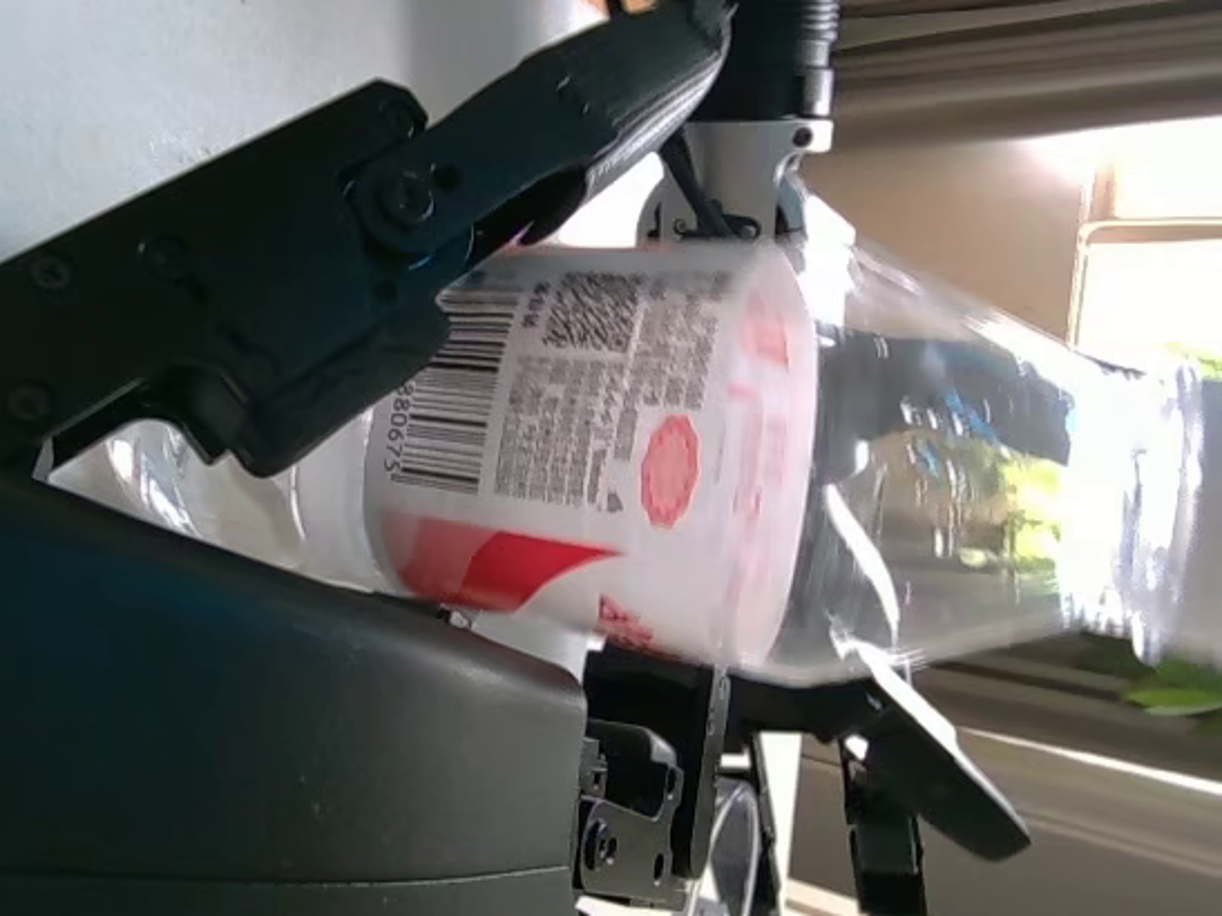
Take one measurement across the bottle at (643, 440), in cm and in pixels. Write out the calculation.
Actual span ≈ 4.8 cm
Opposite edges: (638, 252), (650, 648)
Span in the image = √((650 − 638)² + (648 − 252)²) = 396 px
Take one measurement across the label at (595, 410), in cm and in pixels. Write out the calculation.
Actual span ≈ 4.6 cm
Opposite edges: (567, 623), (616, 253)
Span in the image = √((616 − 567)² + (623 − 253)²) = 373 px
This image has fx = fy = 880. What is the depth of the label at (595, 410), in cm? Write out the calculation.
Depth = focal length × actual span / span in the image = 880 × 4.6 / 373 = 10.9 cm
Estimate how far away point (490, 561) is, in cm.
10.9
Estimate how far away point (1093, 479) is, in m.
0.093
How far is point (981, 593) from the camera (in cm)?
9.7
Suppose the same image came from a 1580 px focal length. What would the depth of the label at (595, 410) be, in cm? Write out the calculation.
Depth = focal length × actual span / span in the image = 1580 × 4.6 / 373 = 19.5 cm
